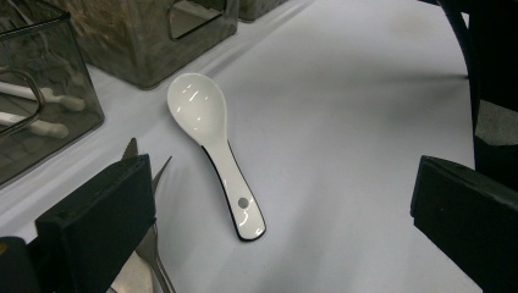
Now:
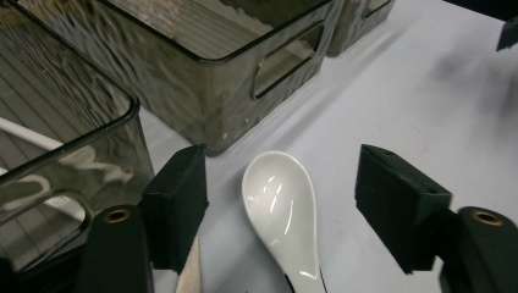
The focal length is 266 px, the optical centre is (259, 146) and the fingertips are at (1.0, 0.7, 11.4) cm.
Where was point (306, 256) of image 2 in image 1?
[218, 133]
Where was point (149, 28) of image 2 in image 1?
out of view
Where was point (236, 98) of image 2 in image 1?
[155, 33]
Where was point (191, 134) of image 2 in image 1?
[124, 71]
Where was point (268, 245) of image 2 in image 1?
[189, 132]
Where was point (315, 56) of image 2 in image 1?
[227, 15]
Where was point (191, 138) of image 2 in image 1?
[126, 76]
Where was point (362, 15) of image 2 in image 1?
out of view
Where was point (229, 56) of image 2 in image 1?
out of view
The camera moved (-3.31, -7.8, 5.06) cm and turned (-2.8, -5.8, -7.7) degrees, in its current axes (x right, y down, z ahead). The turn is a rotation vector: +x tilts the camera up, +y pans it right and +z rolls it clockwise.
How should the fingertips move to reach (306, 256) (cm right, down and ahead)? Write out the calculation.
Match in image 1: (218, 133)
Lens distortion: small
With the camera's turn undone = (218, 133) rotated by (2.8, 5.8, 7.7) degrees = (248, 117)
Parallax in y = 117 − 256 = -139 px
Pixels from centre = 117 − 146 = -29 px
Depth = (focal length × move down − pixels from centre × move ahead) / parallax = (266 × (-7.8) − (-29) × 5.06) / (-139) = (-2074.8 − (-146.74)) / (-139) = -1928.06 / (-139) = 13.9 cm
Right of the camera = (x − centre x) × depth / focal length = (306 − 259) × 13.9 / 266 = 2.5 cm
Down from the camera = (y − centre y) × depth / focal length = (256 − 146) × 13.9 / 266 = 5.7 cm
From the fingertips = (right, down, depth) − fingertips = (2.5, 5.7, 13.9) − (1.0, 0.7, 11.4) = (1.5, 5.0, 2.5) cm
Between the fingers? no
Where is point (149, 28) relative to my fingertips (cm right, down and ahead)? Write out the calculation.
Match in image 1: out of view, so can't triangulate
Depth by eye ≈ 13.5 cm
Right of the camera = (x − centre x) × depth / focal length = (149 − 259) × 13.5 / 266 = -5.6 cm
Down from the camera = (y − centre y) × depth / focal length = (28 − 146) × 13.5 / 266 = -6.0 cm
From the fingertips = (right, down, depth) − fingertips = (-5.6, -6.0, 13.5) − (1.0, 0.7, 11.4) = (-6.6, -6.7, 2.1) cm
Between the fingers? no
